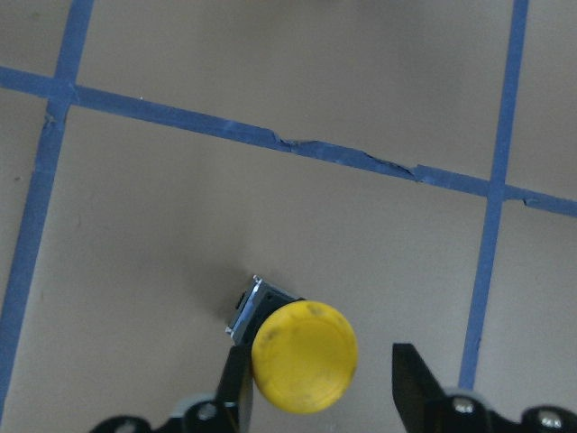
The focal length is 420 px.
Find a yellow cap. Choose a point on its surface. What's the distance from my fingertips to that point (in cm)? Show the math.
Where the fingertips would meet: pixel (321, 370), depth ≈ 16.0 cm
Yellow cap: pixel (305, 351), depth ≈ 13.9 cm
Forward = object depth − fingertip depth = 13.9 − 16.0 = -2.1 cm
Right of the fingertips ≈ -0.7 cm
Down from the fingertips ≈ -1.4 cm
Straight-line distance = √(forward² + right² + down²) = √((-2.1)² + (-0.7)² + (-1.4)²) = 2.6 cm
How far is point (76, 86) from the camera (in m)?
0.20
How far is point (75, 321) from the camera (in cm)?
20.2
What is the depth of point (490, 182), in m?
0.25
